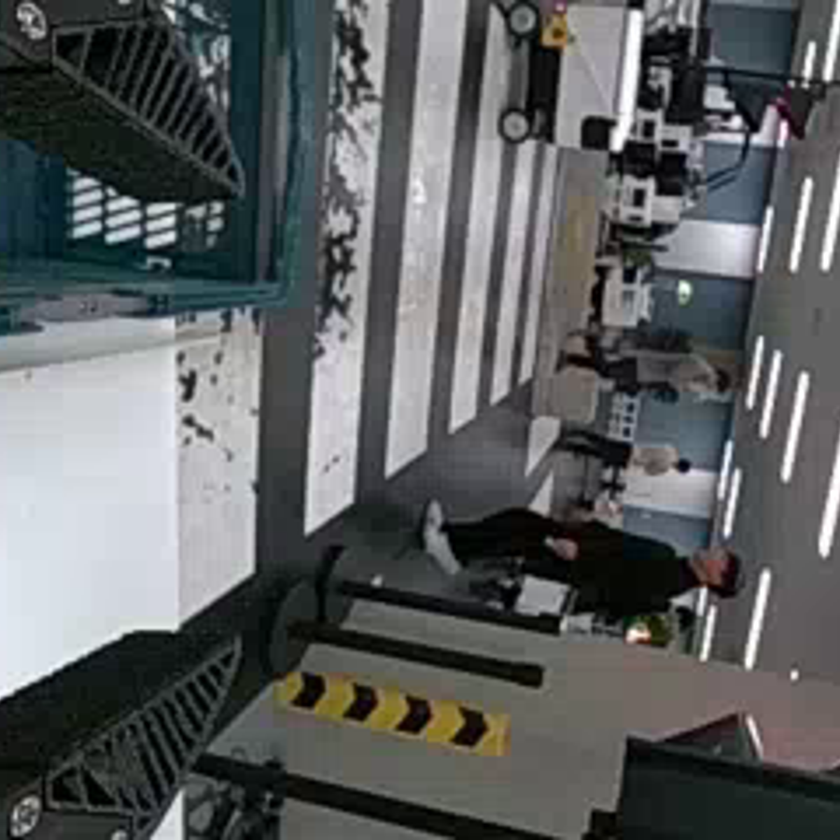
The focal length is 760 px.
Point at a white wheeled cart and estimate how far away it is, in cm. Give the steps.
Location: (579, 40)
Opposite edges: (526, 77), (638, 77)
Apparent size = 638 - 526 = 112 px
Actual size: about 62.7 cm
Distance = focal length * actual size / apparent size = 760 * 62.7 / 112 = 425.5 cm
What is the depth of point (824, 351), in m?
7.67
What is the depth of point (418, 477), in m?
3.79
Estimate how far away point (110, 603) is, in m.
0.56
